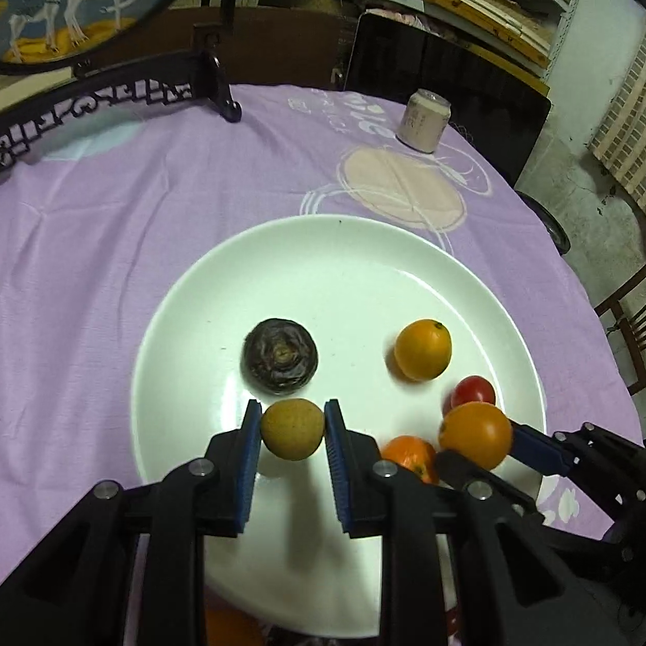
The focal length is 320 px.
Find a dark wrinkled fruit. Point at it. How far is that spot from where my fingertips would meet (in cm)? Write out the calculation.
Where the fingertips would meet: pixel (290, 409), depth ≈ 13.1 cm
Dark wrinkled fruit: pixel (280, 354), depth ≈ 16.1 cm
Ahead = object depth - fingertip depth = 16.1 - 13.1 = 3.0 cm
Right of the fingertips ≈ -0.5 cm
Down from the fingertips ≈ -2.1 cm
Straight-line distance = sqrt(ahead^2 + right^2 + down^2) = sqrt(3.0^2 + (-0.5)^2 + (-2.1)^2) = 3.7 cm
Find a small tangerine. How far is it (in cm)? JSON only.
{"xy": [410, 457], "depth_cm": 13.7}
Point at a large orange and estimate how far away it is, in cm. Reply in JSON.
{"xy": [476, 434], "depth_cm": 12.2}
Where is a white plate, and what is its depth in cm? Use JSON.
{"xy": [343, 248], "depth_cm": 21.8}
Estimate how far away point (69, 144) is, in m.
0.291
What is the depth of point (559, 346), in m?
0.236
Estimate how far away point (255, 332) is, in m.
0.164
